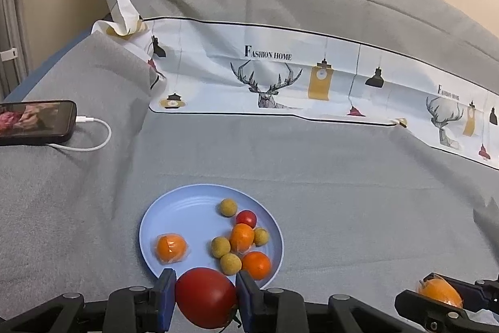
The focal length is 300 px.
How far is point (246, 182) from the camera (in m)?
0.518
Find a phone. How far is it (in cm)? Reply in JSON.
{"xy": [48, 121], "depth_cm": 30.5}
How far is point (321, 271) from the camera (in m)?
0.409
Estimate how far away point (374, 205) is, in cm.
51.2
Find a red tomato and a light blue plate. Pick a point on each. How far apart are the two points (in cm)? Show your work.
Red tomato: at (206, 295), depth ≈ 13.0 cm
Light blue plate: at (186, 211), depth ≈ 44.2 cm
Offset in the image plane ≈ 4.3 cm
Depth offset = 44.2 − 13.0 = 31.2 cm
Total distance = √(offset in the image plane² + depth offset²) = √(4.3² + 31.2²) = 31.5 cm
